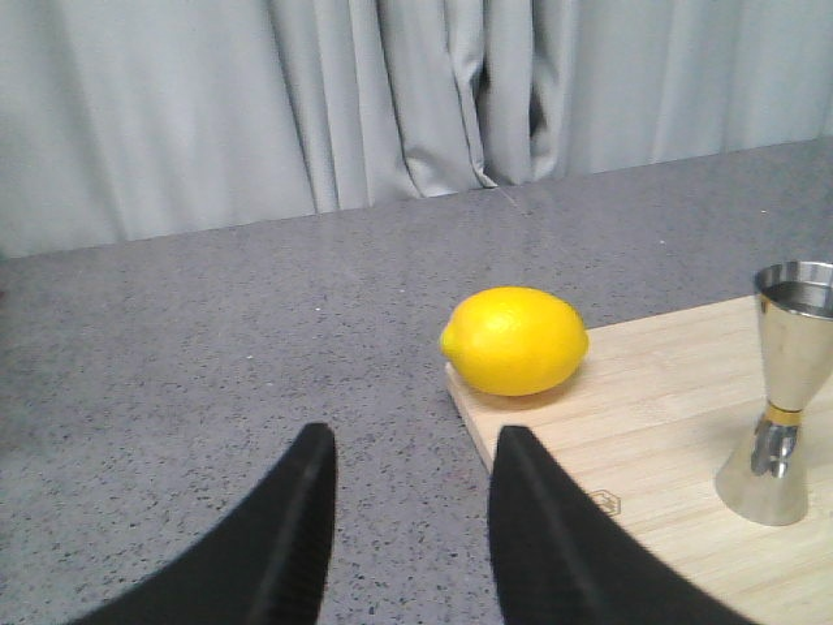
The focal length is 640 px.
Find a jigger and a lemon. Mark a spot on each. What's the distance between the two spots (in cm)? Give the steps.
Jigger: at (762, 481), depth ≈ 30.0 cm
Lemon: at (513, 339), depth ≈ 34.9 cm
Offset across the image ≈ 12.3 cm
Depth offset = 34.9 − 30.0 = 4.9 cm
Distance = √(offset across the image² + depth offset²) = √(12.3² + 4.9²) = 13.2 cm
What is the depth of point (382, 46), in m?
0.638
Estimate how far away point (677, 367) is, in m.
0.404
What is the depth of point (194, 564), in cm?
7.1
